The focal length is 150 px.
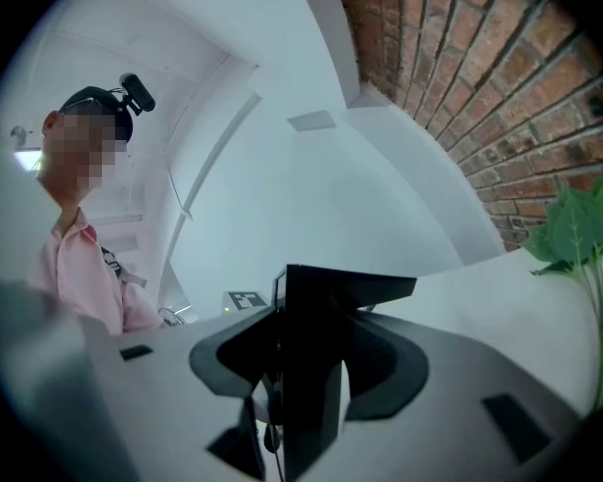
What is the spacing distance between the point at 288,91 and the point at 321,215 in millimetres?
709

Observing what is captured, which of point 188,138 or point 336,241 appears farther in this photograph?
point 188,138

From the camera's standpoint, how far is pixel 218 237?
1158 millimetres

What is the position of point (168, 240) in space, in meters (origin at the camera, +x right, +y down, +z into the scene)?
(-1.645, 0.015, 1.536)

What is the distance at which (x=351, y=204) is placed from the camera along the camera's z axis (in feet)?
2.352

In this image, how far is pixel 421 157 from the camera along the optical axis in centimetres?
43.0

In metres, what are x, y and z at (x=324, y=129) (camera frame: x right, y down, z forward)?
(0.122, -0.604, 0.693)

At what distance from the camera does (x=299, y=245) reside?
875 mm

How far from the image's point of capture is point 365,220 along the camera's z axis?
70.2 centimetres

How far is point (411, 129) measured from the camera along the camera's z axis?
417 mm

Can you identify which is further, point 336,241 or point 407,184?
point 336,241

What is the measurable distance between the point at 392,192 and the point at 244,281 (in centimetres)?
114.3

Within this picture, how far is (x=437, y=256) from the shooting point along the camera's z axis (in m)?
0.580

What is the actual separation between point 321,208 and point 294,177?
0.241 meters

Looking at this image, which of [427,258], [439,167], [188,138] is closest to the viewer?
[439,167]

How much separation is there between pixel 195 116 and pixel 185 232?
118.9 cm

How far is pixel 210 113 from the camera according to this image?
3.127 ft

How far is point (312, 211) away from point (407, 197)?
478mm

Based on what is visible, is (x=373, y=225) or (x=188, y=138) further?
(x=188, y=138)

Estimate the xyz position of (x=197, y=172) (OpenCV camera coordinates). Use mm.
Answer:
(-917, -587, 1103)

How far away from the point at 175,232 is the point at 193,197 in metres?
0.551

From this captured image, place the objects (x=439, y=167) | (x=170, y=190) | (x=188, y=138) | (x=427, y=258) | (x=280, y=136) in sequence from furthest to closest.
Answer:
(x=170, y=190) → (x=188, y=138) → (x=280, y=136) → (x=427, y=258) → (x=439, y=167)

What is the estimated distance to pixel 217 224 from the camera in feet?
3.731
